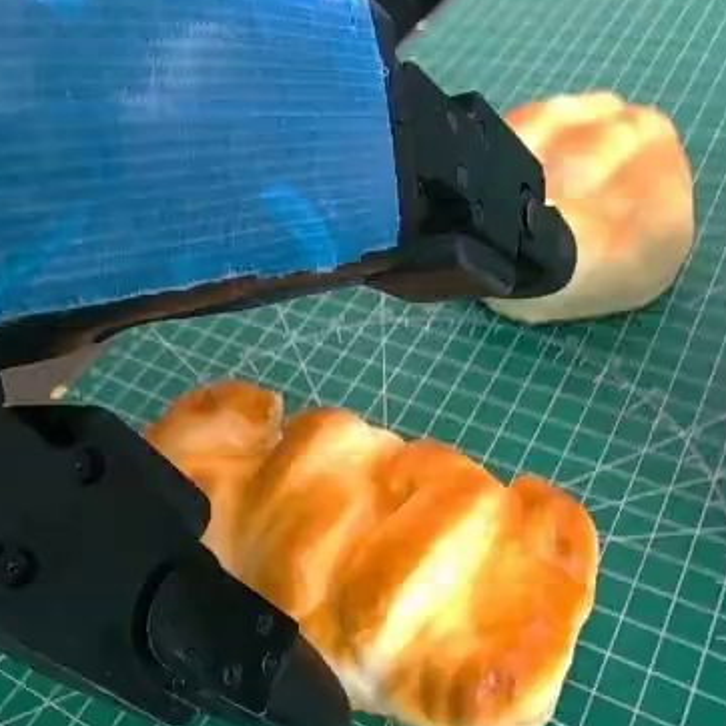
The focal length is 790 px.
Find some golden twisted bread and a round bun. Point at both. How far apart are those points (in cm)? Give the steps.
Golden twisted bread: pixel (394, 572), depth ≈ 14.7 cm
Round bun: pixel (616, 201), depth ≈ 22.3 cm
Gap across the image ≈ 10.8 cm
Depth gap = 22.3 − 14.7 = 7.6 cm
Straight-line distance = √(gap across the image² + depth gap²) = √(10.8² + 7.6²) = 13.2 cm
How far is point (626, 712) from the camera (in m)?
0.17
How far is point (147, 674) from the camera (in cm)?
8.7
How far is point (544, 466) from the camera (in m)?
0.21
